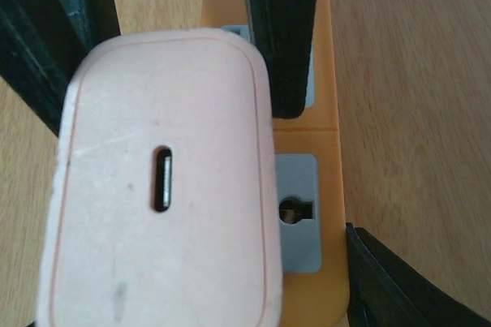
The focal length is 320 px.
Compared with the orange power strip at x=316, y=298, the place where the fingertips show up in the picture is higher.
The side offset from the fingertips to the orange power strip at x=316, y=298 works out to 0.5 in to the right.
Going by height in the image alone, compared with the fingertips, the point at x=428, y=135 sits higher.
